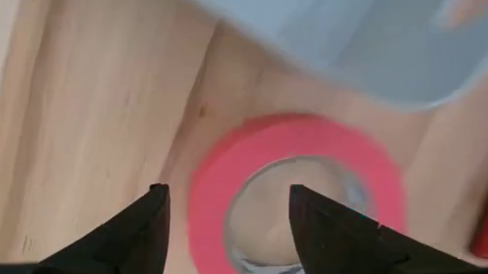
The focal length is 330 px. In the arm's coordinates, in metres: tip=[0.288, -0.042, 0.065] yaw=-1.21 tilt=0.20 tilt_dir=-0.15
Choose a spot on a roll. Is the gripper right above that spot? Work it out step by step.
Roll: pixel (215, 178)
Where the gripper would land: (214, 168)
Error right in the picture ≈ 0.000 m
Error up in the picture ≈ -0.005 m
Picture right, in the arm's axes = (cos(yaw), sin(yaw)) = (cos(-1.21), sin(-1.21)) = (0.353, -0.936)
Picture up, in the arm's axes = (-sin(yaw), cos(yaw)) = (0.936, 0.353)
Move = error right · picture right + error up · picture up = 0.000 · (0.353, -0.936) + (-0.005) · (0.936, 0.353) = (-0.005, -0.002) m
Target = tip + move = (0.288, -0.042) + (-0.005, -0.002) = (0.283, -0.044) m
Distance to move = √((-0.005)² + (-0.002)²) = 0.005 m
Lined up (within 0.02 m)? 0.005 < 0.02, so yes
